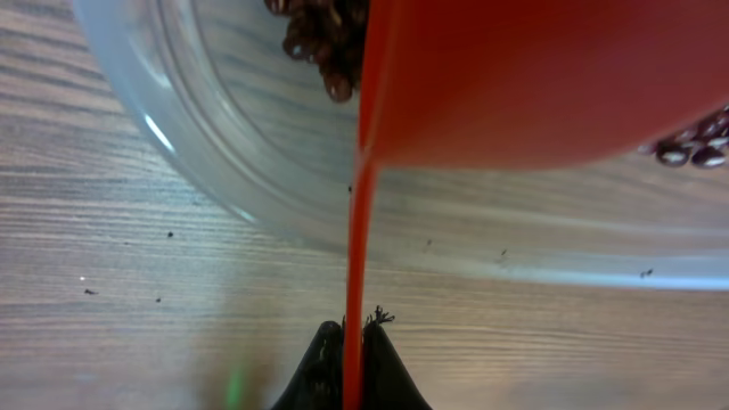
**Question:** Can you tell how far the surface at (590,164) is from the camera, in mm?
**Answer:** 151 mm

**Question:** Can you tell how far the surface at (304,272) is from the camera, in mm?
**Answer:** 188 mm

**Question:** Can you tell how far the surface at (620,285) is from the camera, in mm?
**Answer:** 220 mm

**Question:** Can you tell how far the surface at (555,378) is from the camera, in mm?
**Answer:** 314 mm

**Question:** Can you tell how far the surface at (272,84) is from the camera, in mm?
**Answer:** 119 mm

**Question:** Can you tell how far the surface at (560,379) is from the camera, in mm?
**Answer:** 317 mm

